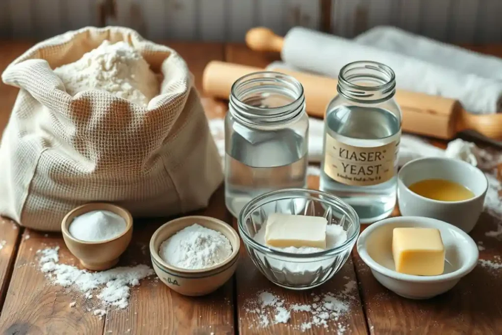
Question: Can you estimate how long the glass jar of water located at (363, 141) is?
Answer: 15.3 cm

Question: Estimate how far the wooden bowl of white powder located at (195, 254) lies from the small wooden bowl located at (194, 276) in the physical scene.
Answer: 2.6 cm

Question: How long is the white ceramic bowl located at (414, 284) from one end to the other?
Answer: 10.5 cm

Question: dist the glass jar of water located at (363, 141) to the glass bowl located at (292, 262)?
Answer: 15.4 cm

Question: Please work out how wide the wooden bowl of white powder located at (195, 254) is.
Answer: 7.5 cm

